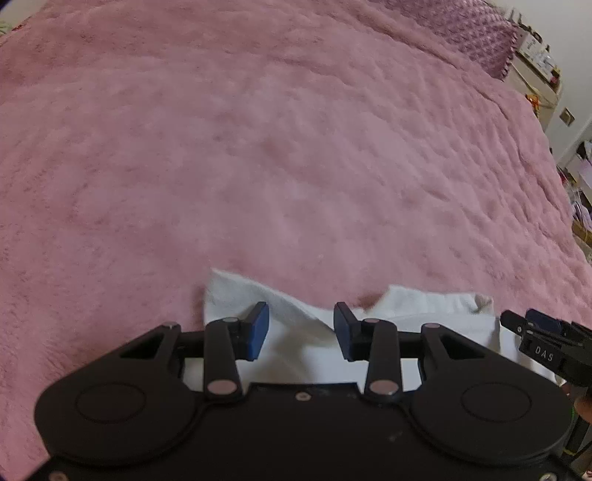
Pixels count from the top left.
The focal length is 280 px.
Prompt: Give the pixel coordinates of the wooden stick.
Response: Wooden stick not found

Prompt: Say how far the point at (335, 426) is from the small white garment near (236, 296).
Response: 15 cm

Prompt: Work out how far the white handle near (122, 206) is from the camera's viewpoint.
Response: Not in view

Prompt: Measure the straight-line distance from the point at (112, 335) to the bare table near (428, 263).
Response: Bare table not visible

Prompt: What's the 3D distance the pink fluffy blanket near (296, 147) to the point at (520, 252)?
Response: 42 cm

